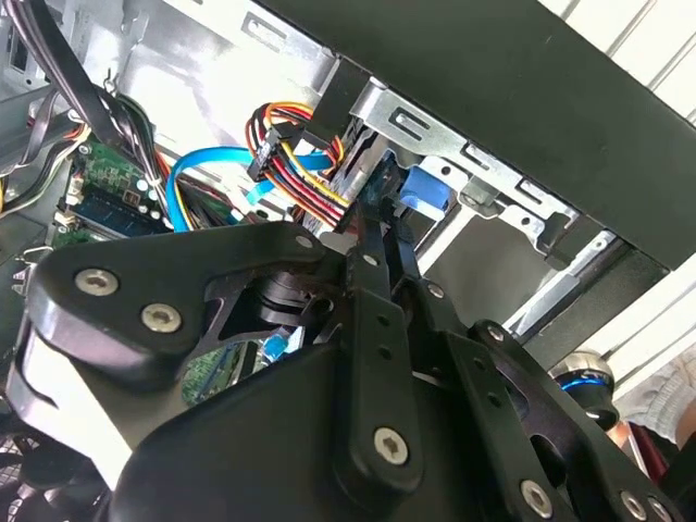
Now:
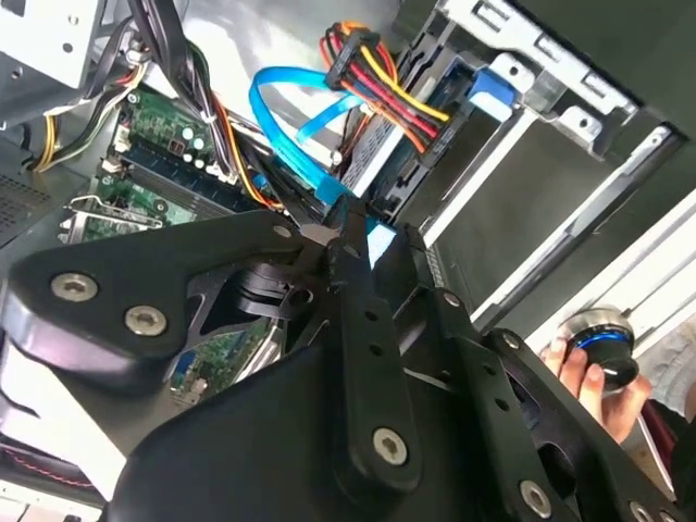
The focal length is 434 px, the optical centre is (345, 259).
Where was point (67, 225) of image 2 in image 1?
[21, 276]
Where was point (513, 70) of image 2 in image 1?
[445, 169]
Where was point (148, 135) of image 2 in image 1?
[103, 185]
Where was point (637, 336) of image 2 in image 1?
[618, 379]
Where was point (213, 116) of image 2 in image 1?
[158, 179]
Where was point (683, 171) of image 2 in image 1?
[630, 277]
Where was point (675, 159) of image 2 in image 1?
[621, 265]
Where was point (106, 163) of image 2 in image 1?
[58, 215]
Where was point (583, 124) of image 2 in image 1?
[525, 222]
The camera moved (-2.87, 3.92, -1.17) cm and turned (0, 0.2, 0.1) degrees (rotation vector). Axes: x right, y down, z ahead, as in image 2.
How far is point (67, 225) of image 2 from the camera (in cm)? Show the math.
Match in image 1: (21, 276)
Lens distortion: small
Without the rotation = (21, 276) rotated by (0, -0.2, -0.1) degrees = (19, 277)
Disparity in y = 277 - 225 = 52 px
Pixels from centre = 277 - 259 = 18 px
Depth = (focal length × move down - pixels from centre × move ahead) / disparity = (434 × 3.92 - 18 × (-1.17)) / 52 = (1701.28 - (-21.06)) / 52 = 1722.34 / 52 = 33.1 cm
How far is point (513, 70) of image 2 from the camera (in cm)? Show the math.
Match in image 1: (445, 169)
Lens distortion: small
Without the rotation = (445, 169) rotated by (0, -0.2, -0.1) degrees = (443, 169)
Disparity in y = 169 - 70 = 99 px
Pixels from centre = 169 - 259 = -90 px
Depth = (focal length × move down - pixels from centre × move ahead) / disparity = (434 × 3.92 - (-90) × (-1.17)) / 99 = (1701.28 - 105.3) / 99 = 1595.98 / 99 = 16.1 cm
